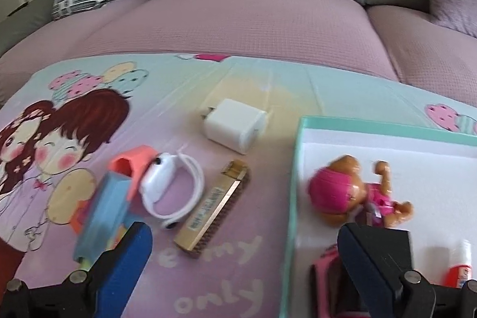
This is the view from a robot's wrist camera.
1. quick one: x, y, z of the blue-orange toy from the camera in cm? axes x forward, y left, z up.
(14.1, 8.5, -3.2)
2. Roughly where is the white charger relative to the camera, in cm? Use x forward, y left, z up for the axes and give x, y, z.
(21.7, 0.8, 2.8)
3. The camera defines the axes x forward, y left, z up. What's the position of the pink toy car relative to it in cm?
(12.1, -5.0, -8.3)
4. Provide the 3D position vector of the gold harmonica in the camera's frame, axes x forward, y left, z up, in cm.
(17.3, 2.2, -3.7)
